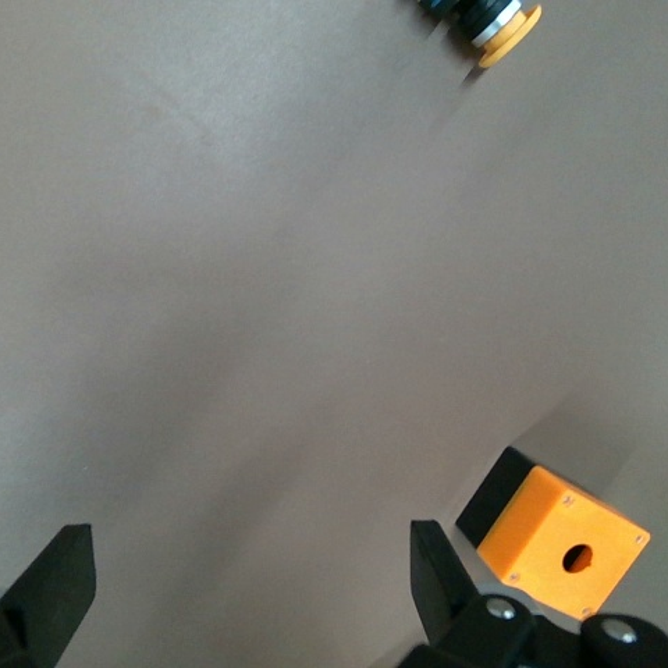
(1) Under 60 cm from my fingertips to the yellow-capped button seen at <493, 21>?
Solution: yes
